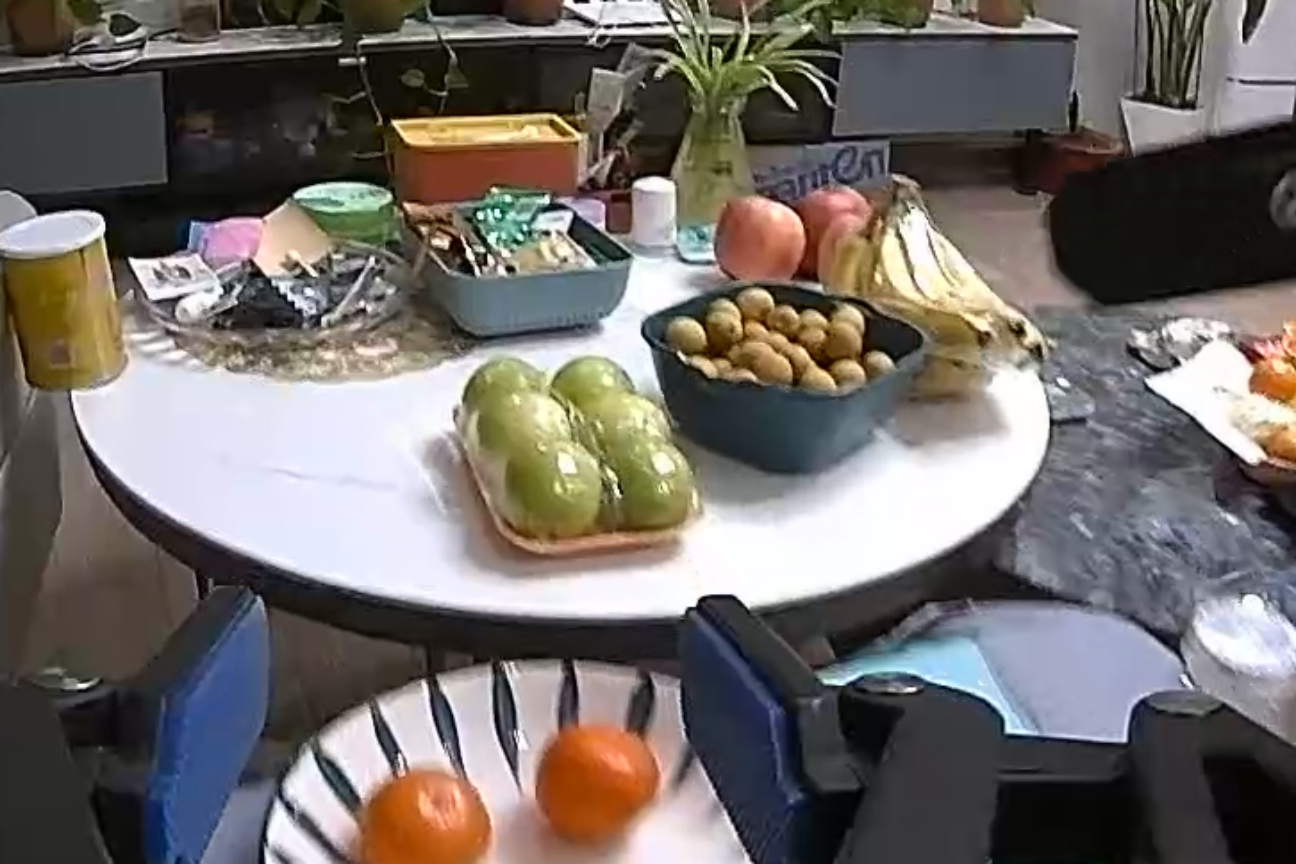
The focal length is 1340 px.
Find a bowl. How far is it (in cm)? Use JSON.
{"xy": [786, 432], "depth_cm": 86.3}
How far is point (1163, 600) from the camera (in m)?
0.871
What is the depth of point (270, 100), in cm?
242.6
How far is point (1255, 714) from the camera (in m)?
0.361
